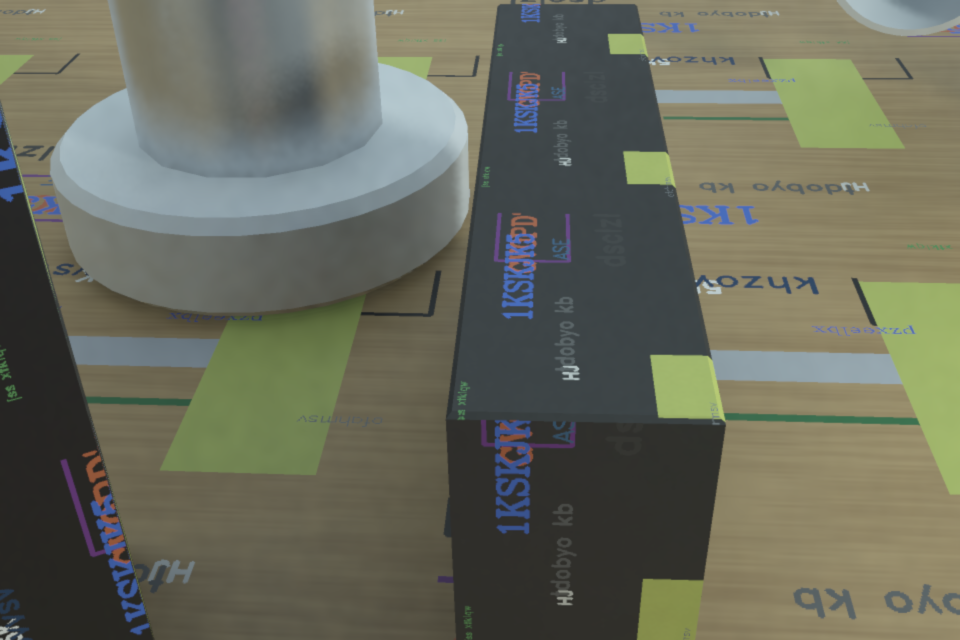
What distance separates the box near (578, 350) from the camera? -> Maybe 155 mm.
What distance separates pixel (306, 483) from the camera? -> Maybe 270 mm.
What distance separates pixel (235, 25) from the camera? -> Maybe 308 mm.
